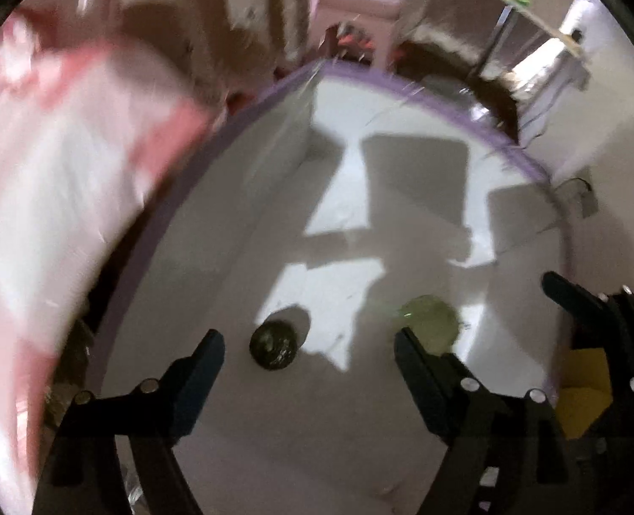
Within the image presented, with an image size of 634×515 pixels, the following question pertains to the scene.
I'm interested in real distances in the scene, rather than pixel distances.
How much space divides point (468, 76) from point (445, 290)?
4.794 ft

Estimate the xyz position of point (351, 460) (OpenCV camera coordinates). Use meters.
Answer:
(0.034, 0.187, 0.186)

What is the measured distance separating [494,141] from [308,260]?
0.649 feet

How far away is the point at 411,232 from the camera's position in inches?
9.89

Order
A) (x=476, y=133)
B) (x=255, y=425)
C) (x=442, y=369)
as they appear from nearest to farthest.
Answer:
(x=442, y=369) → (x=476, y=133) → (x=255, y=425)

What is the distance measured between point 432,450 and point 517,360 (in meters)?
0.12

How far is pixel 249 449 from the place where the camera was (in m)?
0.18

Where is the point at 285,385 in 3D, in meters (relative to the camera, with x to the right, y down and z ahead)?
(-0.027, 0.110, 0.204)

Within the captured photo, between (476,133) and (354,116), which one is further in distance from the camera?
(354,116)

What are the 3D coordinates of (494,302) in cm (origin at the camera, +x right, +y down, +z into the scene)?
(18.9, 4.6, 22.9)

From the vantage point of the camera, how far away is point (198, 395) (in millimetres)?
78

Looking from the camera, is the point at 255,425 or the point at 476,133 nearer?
the point at 476,133

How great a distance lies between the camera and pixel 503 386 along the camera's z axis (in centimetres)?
15.6

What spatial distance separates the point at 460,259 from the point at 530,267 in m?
0.08

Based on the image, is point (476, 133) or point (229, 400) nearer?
point (476, 133)

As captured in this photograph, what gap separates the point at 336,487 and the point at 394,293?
0.20 m

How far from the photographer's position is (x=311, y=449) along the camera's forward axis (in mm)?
188

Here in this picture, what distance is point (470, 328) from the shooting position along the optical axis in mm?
227

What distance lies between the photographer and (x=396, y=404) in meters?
0.20

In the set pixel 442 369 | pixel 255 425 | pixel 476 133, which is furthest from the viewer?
pixel 255 425

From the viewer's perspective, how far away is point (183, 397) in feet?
0.22

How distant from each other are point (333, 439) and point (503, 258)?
25.8cm

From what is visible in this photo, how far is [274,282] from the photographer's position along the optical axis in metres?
0.23
